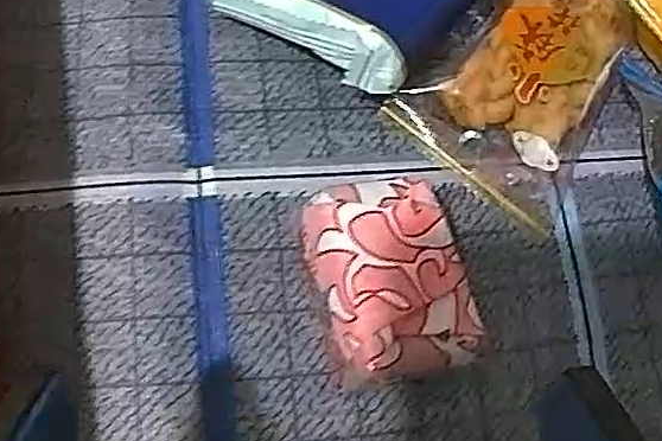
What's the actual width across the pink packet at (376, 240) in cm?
about 3.5 centimeters
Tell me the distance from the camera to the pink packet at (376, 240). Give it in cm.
about 17.0 centimeters
